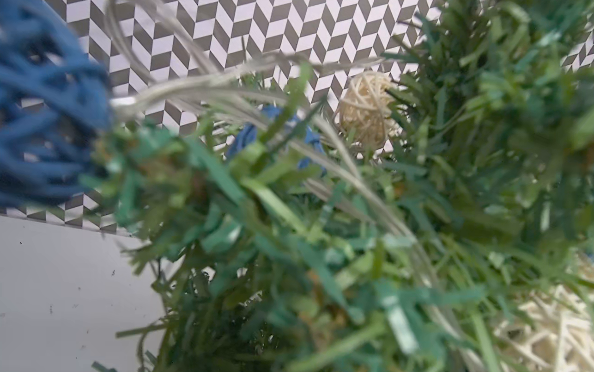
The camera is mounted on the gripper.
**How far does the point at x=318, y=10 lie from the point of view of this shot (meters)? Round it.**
0.51 meters.

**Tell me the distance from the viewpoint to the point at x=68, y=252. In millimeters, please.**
436 millimeters.

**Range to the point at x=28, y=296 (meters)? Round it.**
0.35 meters.

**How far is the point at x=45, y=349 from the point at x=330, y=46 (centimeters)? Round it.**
54 centimeters.

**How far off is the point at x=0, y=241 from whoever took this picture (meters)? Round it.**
0.41 meters.

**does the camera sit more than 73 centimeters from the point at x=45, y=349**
No.

